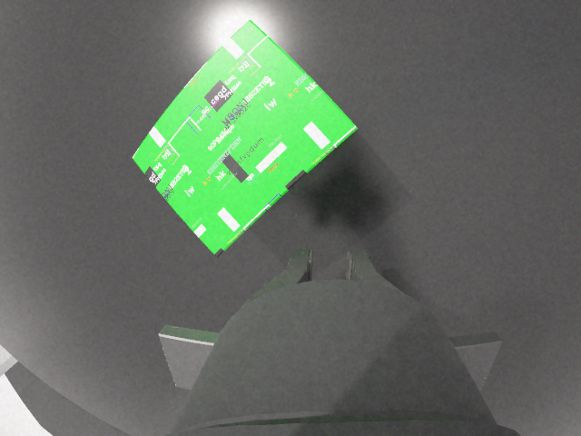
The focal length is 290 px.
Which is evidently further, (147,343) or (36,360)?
(36,360)

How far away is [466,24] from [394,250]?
167mm

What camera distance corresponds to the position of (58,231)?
0.823 feet

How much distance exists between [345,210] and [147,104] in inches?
6.64

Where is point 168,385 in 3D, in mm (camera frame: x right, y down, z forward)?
(-149, 195, 282)

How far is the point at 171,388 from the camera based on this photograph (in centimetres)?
28.2

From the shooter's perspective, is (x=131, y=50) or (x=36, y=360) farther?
(x=36, y=360)

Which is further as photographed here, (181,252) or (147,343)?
(147,343)

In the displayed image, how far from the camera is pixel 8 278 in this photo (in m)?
0.32

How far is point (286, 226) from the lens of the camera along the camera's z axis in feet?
0.65

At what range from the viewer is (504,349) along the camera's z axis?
0.20 metres

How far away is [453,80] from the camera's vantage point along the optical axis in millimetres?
150

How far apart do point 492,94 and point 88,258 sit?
0.38 meters

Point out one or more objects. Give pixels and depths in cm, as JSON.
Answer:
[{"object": "box", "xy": [240, 137], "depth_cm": 11.7}]

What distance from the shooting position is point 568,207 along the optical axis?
0.498ft

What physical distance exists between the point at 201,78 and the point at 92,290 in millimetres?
272

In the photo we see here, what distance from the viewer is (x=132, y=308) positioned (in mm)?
254

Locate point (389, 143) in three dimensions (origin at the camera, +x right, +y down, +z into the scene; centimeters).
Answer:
(6.2, -4.8, 17.1)
